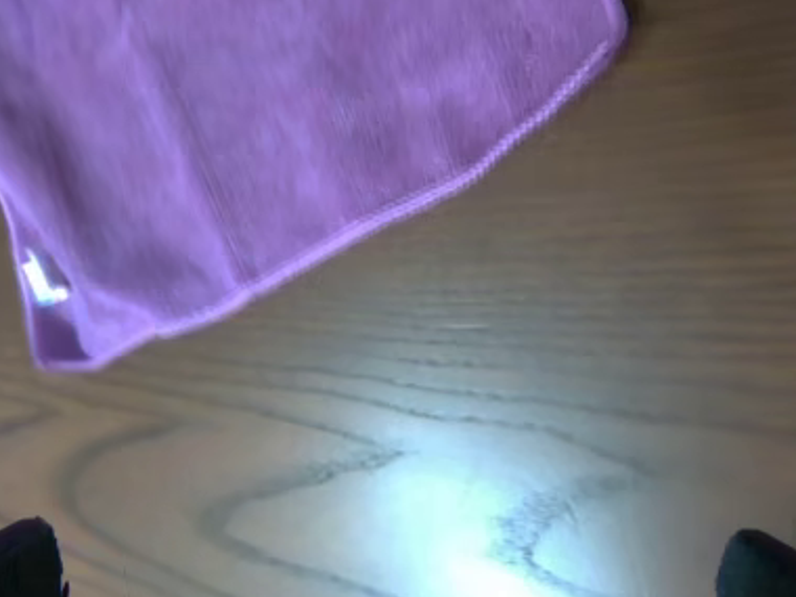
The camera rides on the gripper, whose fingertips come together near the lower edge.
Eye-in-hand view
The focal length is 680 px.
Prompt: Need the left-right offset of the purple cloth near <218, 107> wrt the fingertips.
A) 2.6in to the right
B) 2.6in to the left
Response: B)

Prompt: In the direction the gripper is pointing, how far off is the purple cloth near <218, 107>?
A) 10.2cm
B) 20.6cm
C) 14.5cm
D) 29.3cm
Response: B)

